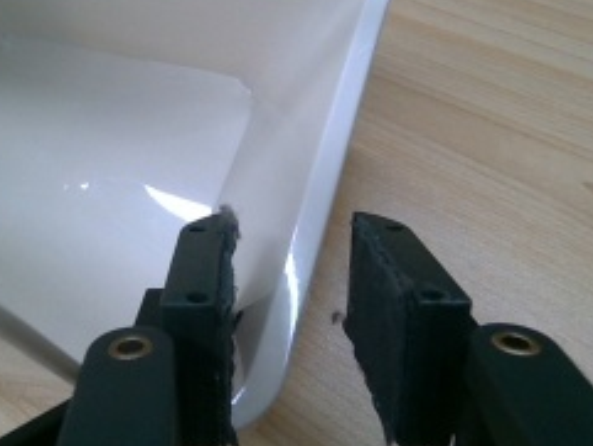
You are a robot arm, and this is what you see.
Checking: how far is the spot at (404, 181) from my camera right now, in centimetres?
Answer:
18 centimetres
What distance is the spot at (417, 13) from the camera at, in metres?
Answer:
0.23 metres
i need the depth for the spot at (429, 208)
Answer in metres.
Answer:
0.18 metres
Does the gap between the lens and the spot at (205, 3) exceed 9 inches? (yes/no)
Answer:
no
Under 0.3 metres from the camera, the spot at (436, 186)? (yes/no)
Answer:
yes
